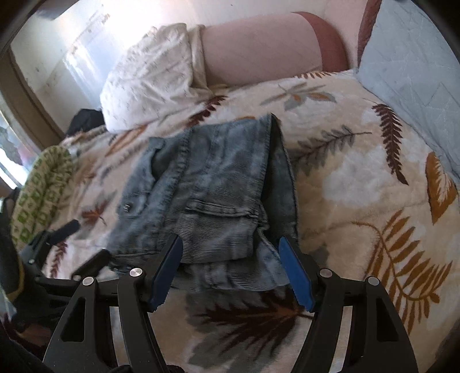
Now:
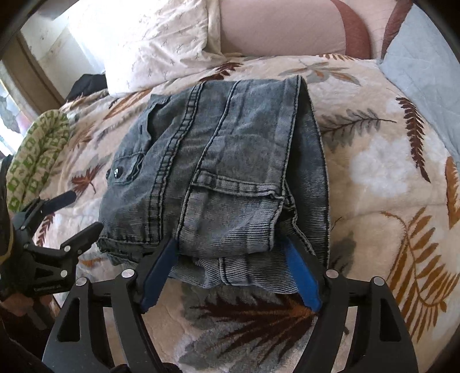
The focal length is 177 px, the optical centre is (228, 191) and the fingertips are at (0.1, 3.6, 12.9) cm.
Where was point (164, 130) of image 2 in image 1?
[164, 171]
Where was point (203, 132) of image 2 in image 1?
[195, 171]
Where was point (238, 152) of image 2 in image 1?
[221, 186]
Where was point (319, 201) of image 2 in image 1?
[290, 218]
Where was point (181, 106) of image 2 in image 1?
[176, 151]
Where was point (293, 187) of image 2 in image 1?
[269, 209]
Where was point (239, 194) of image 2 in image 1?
[223, 215]
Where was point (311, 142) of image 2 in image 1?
[282, 171]
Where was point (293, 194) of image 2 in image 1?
[268, 213]
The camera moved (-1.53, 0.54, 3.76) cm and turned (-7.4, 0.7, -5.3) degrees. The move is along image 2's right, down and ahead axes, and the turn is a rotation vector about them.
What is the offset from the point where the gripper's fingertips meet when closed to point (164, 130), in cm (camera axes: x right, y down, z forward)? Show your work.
In image 1: (164, 171)
Lens distortion: too large to triangulate
Estimated depth ≈ 16.2 cm
Right of the camera ≈ -6.4 cm
Down from the camera ≈ -6.1 cm
Offset = (right, down, depth) - fingertips = (-6.4, -6.1, 16.2) - (0.1, 3.6, 12.9) = (-6.5, -9.7, 3.3) cm
Between the fingers? no
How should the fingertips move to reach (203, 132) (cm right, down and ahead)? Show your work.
In image 1: (195, 171)
Lens distortion: too large to triangulate
Estimated depth ≈ 15.2 cm
Right of the camera ≈ -2.2 cm
Down from the camera ≈ -5.4 cm
Offset = (right, down, depth) - fingertips = (-2.2, -5.4, 15.2) - (0.1, 3.6, 12.9) = (-2.3, -9.0, 2.3) cm
Between the fingers? no
